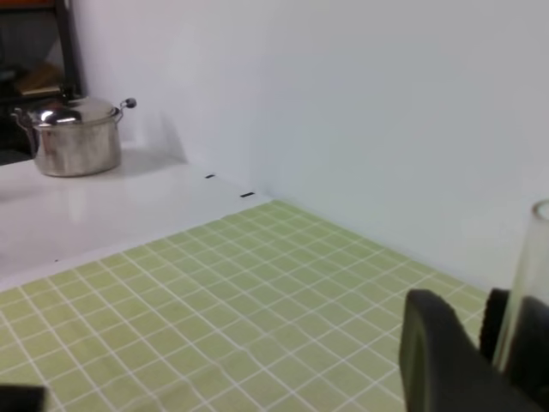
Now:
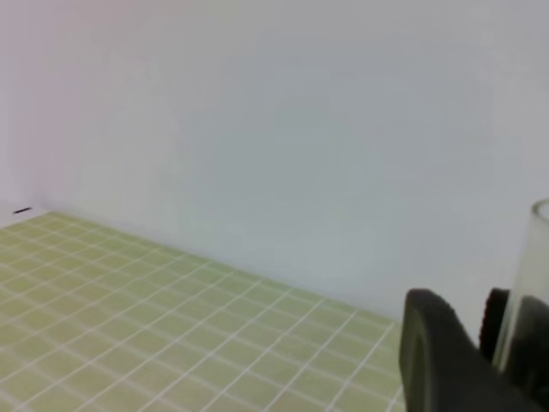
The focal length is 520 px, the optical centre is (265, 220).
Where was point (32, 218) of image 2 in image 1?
[260, 205]
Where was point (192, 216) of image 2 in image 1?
[421, 224]
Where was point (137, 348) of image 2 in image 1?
[382, 356]
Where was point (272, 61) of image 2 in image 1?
[545, 80]
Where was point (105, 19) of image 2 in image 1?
[356, 27]
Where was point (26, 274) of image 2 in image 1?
[267, 262]
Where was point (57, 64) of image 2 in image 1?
[301, 67]
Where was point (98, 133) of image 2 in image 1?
[332, 134]
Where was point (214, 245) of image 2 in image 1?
[442, 255]
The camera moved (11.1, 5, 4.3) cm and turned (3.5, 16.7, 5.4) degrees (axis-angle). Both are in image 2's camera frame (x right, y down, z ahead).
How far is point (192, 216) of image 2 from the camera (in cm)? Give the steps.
Match in image 1: (421, 224)
Lens distortion: small
Without the rotation = (421, 224) rotated by (-3.5, -16.7, -5.4) degrees = (266, 248)
Parallax in x = 266 - 192 = 74 px
Pixels from centre = 266 - 265 = 1 px
Depth = (focal length × move right - pixels from centre × move ahead) / parallax = (520 × 11.1 - 1 × 4.3) / 74 = (5772 - 4.3) / 74 = 5767.7 / 74 = 77.9 cm
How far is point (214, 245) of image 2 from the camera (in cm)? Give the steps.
Match in image 1: (442, 255)
Lens distortion: small
Without the rotation = (442, 255) rotated by (-3.5, -16.7, -5.4) degrees = (288, 275)
Parallax in x = 288 - 214 = 74 px
Pixels from centre = 288 - 265 = 23 px
Depth = (focal length × move right - pixels from centre × move ahead) / parallax = (520 × 11.1 - 23 × 4.3) / 74 = (5772 - 98.9) / 74 = 5673.1 / 74 = 76.7 cm
